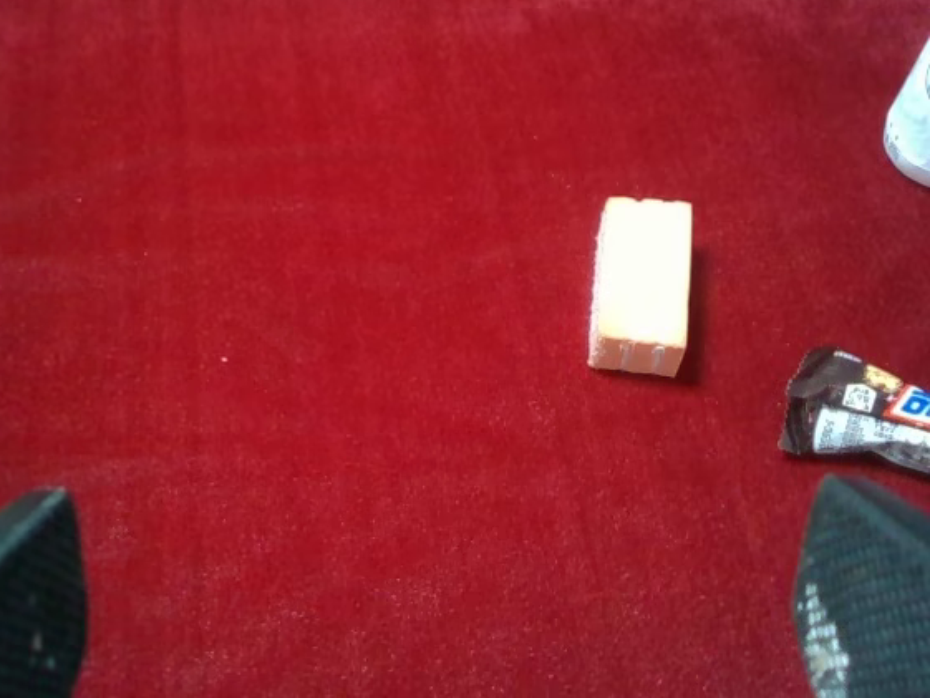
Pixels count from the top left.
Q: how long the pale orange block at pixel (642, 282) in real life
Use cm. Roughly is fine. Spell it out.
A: seven centimetres
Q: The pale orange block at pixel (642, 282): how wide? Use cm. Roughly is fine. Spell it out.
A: four centimetres
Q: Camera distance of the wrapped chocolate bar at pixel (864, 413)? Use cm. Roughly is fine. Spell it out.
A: thirty-six centimetres
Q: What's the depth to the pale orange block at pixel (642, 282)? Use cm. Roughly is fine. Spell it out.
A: thirty-eight centimetres
